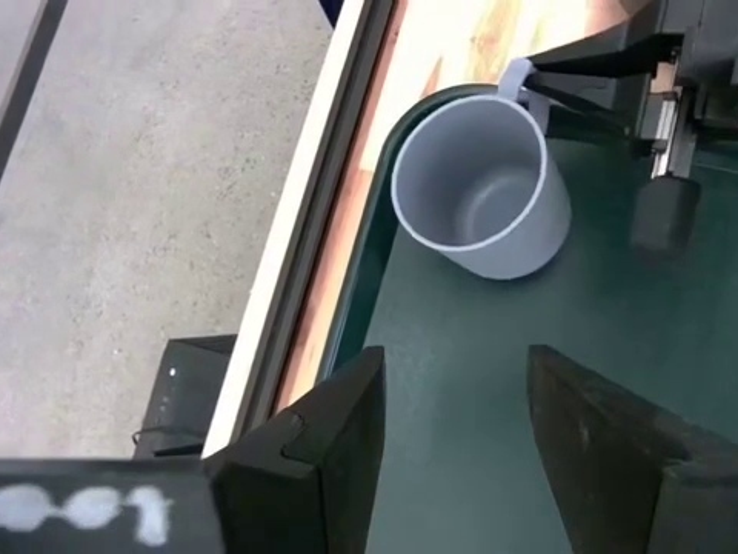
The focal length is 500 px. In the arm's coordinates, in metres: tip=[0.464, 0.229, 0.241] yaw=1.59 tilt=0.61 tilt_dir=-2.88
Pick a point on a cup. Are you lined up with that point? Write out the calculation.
Cup: at (478, 186)
Where the gripper would land, going straight down: (491, 394)
Offset right in the picture ~ -0.002 m
Offset up in the picture ~ 0.144 m
Picture right, in the arm's axes = (cos(yaw), sin(yaw)) = (cos(1.59), sin(1.59)) = (-0.019, 1.000)
Picture up, in the arm's axes = (-sin(yaw), cos(yaw)) = (-1.000, -0.019)
Move = offset right * picture right + offset up * picture up = -0.002 * (-0.019, 1.000) + 0.144 * (-1.000, -0.019) = (-0.144, -0.005) m
Target = tip + move = (0.464, 0.229) + (-0.144, -0.005) = (0.320, 0.224) m
Distance to move = sqrt((-0.144)**2 + (-0.005)**2) = 0.144 m
Lined up (within 0.02 m)? 0.144 >= 0.02, so no
